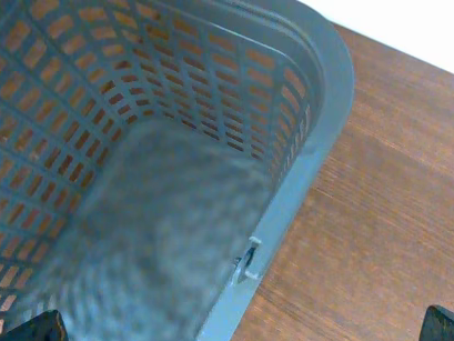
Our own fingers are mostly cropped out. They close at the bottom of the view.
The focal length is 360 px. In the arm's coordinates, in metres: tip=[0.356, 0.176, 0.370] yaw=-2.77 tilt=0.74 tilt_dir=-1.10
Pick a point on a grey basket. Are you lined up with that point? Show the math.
Grey basket: pixel (115, 127)
Spot straight below the gripper: (269, 309)
Error right in the picture ≈ -0.201 m
Error up in the picture ≈ 0.230 m
Picture right, in the arm's axes = (cos(yaw), sin(yaw)) = (cos(-2.77), sin(-2.77)) = (-0.932, -0.363)
Picture up, in the arm's axes = (-sin(yaw), cos(yaw)) = (0.363, -0.932)
Move = error right * picture right + error up * picture up = -0.201 * (-0.932, -0.363) + 0.230 * (0.363, -0.932) = (0.271, -0.141) m
Target = tip + move = (0.356, 0.176) + (0.271, -0.141) = (0.627, 0.035) m
Distance to move = sqrt(0.271^2 + (-0.141)^2) = 0.305 m
Lined up (within 0.02 m)? 0.305 >= 0.02, so no
